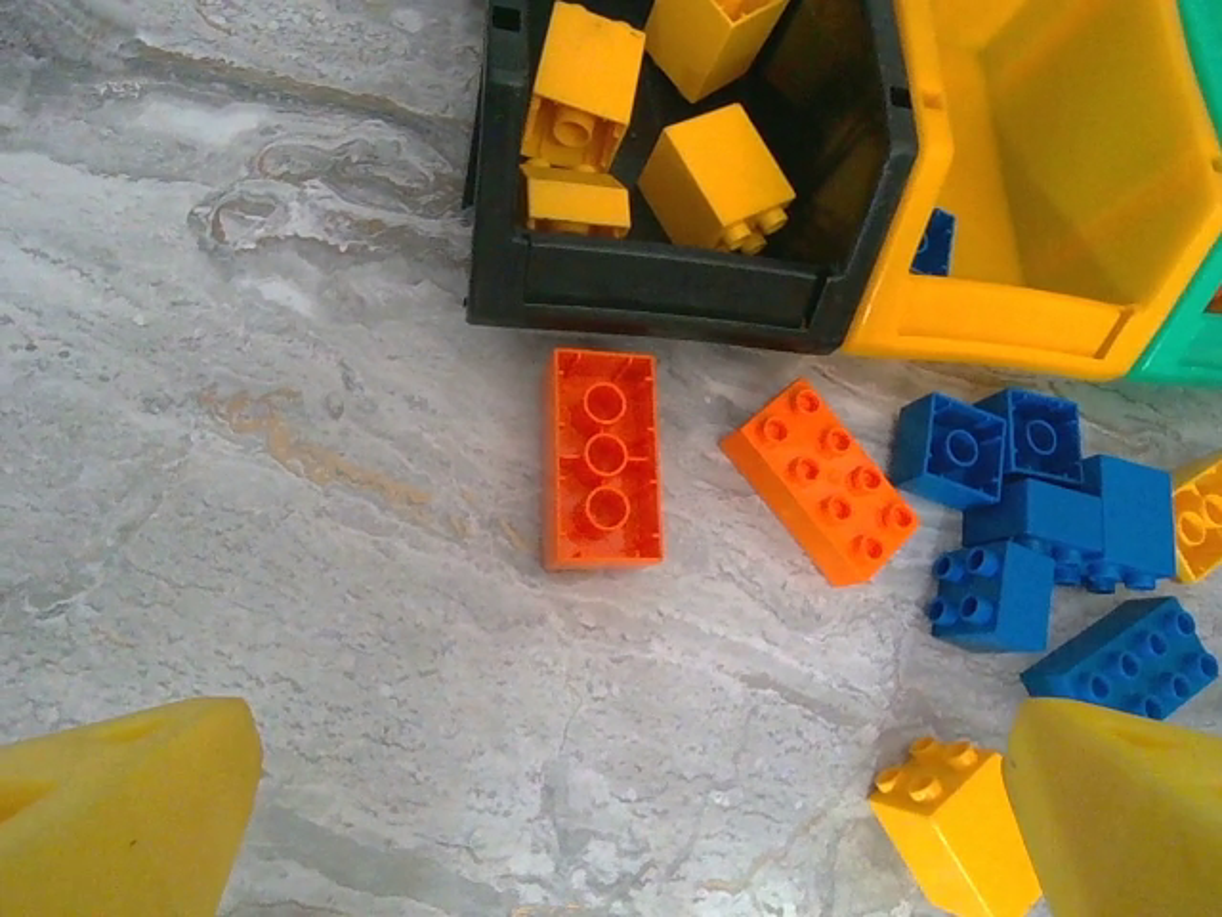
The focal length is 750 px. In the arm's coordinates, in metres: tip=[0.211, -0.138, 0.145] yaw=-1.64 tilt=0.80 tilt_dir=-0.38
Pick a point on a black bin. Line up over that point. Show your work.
Black bin: pixel (825, 96)
Spot straight below the gripper: (493, 715)
Error right in the image ≈ 0.090 m
Error up in the image ≈ 0.190 m
Image right, in the arm's axes = (cos(yaw), sin(yaw)) = (cos(-1.64), sin(-1.64)) = (-0.069, -0.998)
Image up, in the arm's axes = (-sin(yaw), cos(yaw)) = (0.998, -0.069)
Move = error right · image right + error up · image up = 0.090 · (-0.069, -0.998) + 0.190 · (0.998, -0.069) = (0.183, -0.103) m
Goal = tip + move = (0.211, -0.138) + (0.183, -0.103) = (0.394, -0.241) m
Distance to move = √(0.183² + (-0.103)²) = 0.210 m
Lined up already (within 0.02 m)? 0.210 ≥ 0.02, so no
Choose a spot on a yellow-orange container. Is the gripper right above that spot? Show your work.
Yellow-orange container: pixel (1072, 153)
Spot straight below the gripper: (493, 715)
Error right in the image ≈ 0.210 m
Error up in the image ≈ 0.207 m
Image right, in the arm's axes = (cos(yaw), sin(yaw)) = (cos(-1.64), sin(-1.64)) = (-0.069, -0.998)
Image up, in the arm's axes = (-sin(yaw), cos(yaw)) = (0.998, -0.069)
Move = error right · image right + error up · image up = 0.210 · (-0.069, -0.998) + 0.207 · (0.998, -0.069) = (0.192, -0.224) m
Goal = tip + move = (0.211, -0.138) + (0.192, -0.224) = (0.403, -0.362) m
Distance to move = √(0.192² + (-0.224)²) = 0.295 m
Lined up (within 0.02 m)? 0.295 ≥ 0.02, so no
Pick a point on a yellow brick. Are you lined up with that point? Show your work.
Yellow brick: pixel (715, 186)
Spot straight below the gripper: (493, 715)
Error right in the image ≈ 0.059 m
Error up in the image ≈ 0.161 m
Image right, in the arm's axes = (cos(yaw), sin(yaw)) = (cos(-1.64), sin(-1.64)) = (-0.069, -0.998)
Image up, in the arm's axes = (-sin(yaw), cos(yaw)) = (0.998, -0.069)
Move = error right · image right + error up · image up = 0.059 · (-0.069, -0.998) + 0.161 · (0.998, -0.069) = (0.157, -0.070) m
Goal = tip + move = (0.211, -0.138) + (0.157, -0.070) = (0.368, -0.208) m
Distance to move = √(0.157² + (-0.070)²) = 0.172 m
Lined up (within 0.02 m)? 0.172 ≥ 0.02, so no
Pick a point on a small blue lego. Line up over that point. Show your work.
Small blue lego: pixel (948, 440)
Spot straight below the gripper: (493, 715)
Error right in the image ≈ 0.148 m
Error up in the image ≈ 0.088 m
Image right, in the arm's axes = (cos(yaw), sin(yaw)) = (cos(-1.64), sin(-1.64)) = (-0.069, -0.998)
Image up, in the arm's axes = (-sin(yaw), cos(yaw)) = (0.998, -0.069)
Move = error right · image right + error up · image up = 0.148 · (-0.069, -0.998) + 0.088 · (0.998, -0.069) = (0.078, -0.154) m
Goal = tip + move = (0.211, -0.138) + (0.078, -0.154) = (0.289, -0.292) m
Distance to move = √(0.078² + (-0.154)²) = 0.173 m
Lined up already (within 0.02 m)? 0.173 ≥ 0.02, so no
